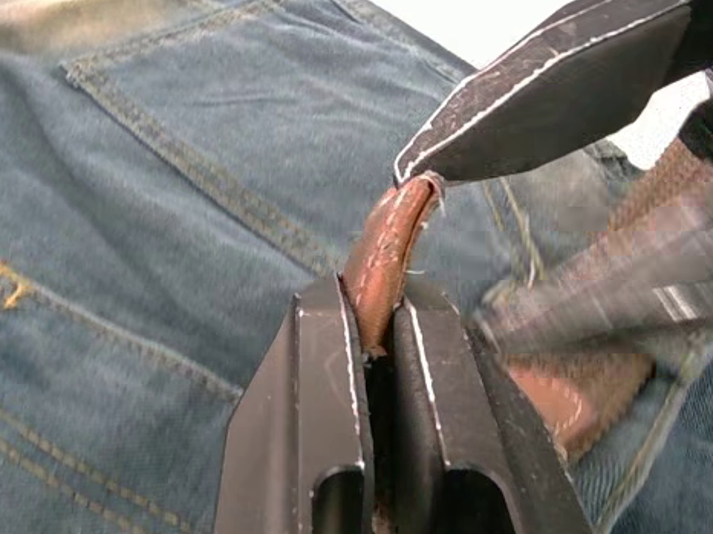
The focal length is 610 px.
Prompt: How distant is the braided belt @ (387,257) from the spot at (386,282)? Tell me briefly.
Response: Straight-line distance, the spot at (386,282) to the braided belt @ (387,257): 0.003m.

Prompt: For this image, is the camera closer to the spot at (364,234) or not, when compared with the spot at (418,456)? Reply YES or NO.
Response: NO

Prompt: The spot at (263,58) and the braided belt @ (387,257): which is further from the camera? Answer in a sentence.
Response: Of the spot at (263,58) and the braided belt @ (387,257), the more distant from the viewpoint is the spot at (263,58).

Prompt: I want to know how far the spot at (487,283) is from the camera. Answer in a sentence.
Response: The range from the camera to the spot at (487,283) is 0.216m.

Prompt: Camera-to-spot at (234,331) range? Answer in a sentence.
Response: The spot at (234,331) has a depth from the camera of 0.178m.

